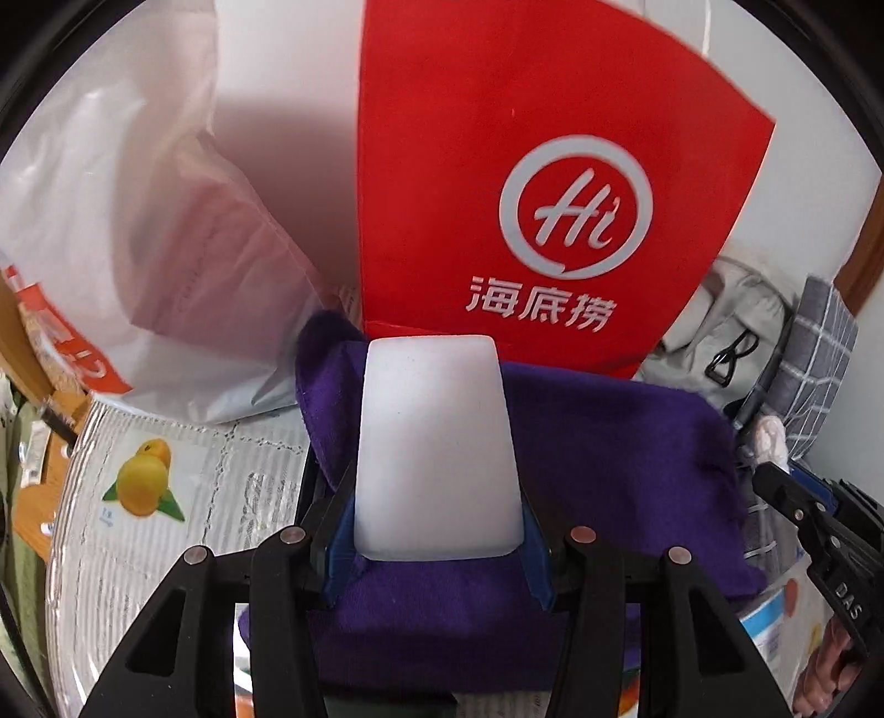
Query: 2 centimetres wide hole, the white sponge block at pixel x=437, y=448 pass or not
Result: no
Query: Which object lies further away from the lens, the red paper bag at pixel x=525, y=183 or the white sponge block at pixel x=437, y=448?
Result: the red paper bag
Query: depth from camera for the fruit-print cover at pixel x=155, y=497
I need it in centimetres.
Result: 17.1 centimetres
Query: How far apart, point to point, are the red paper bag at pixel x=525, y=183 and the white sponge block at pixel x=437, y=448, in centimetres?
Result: 12.6 centimetres
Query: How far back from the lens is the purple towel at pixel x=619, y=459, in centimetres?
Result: 23.9 centimetres
